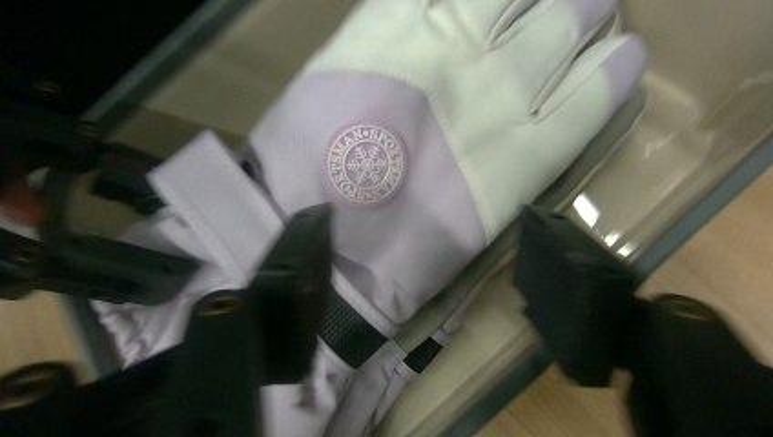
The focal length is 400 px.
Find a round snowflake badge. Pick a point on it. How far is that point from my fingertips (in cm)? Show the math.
Where the fingertips would meet: at (417, 241), depth ≈ 11.2 cm
Round snowflake badge: at (365, 155), depth ≈ 12.6 cm
Ahead = object depth − fingertip depth = 12.6 − 11.2 = 1.4 cm
Right of the fingertips ≈ -1.5 cm
Down from the fingertips ≈ -2.6 cm
Distance = √(ahead² + right² + down²) = √(1.4² + (-1.5)² + (-2.6)²) = 3.3 cm
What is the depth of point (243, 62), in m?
0.198
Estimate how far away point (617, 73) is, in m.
0.136
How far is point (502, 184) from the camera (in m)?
0.127
